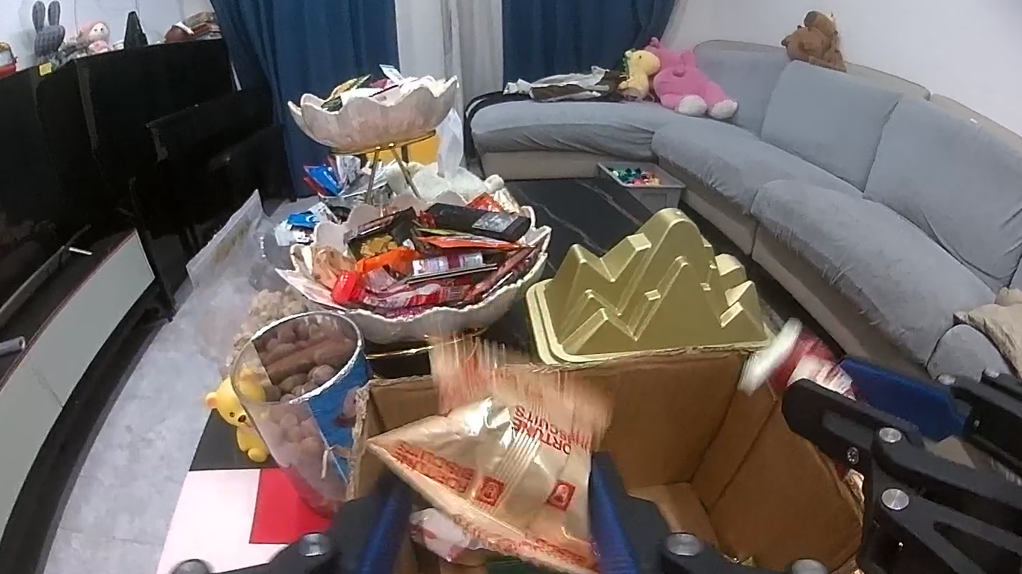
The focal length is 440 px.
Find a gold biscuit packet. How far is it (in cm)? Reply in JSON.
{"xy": [504, 456], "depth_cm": 9.3}
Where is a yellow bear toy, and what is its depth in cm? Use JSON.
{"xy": [224, 398], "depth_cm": 33.5}
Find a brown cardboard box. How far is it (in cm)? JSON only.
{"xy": [718, 458], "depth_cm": 28.4}
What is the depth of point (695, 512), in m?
0.304
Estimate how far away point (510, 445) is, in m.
0.094
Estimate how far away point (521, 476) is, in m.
0.093
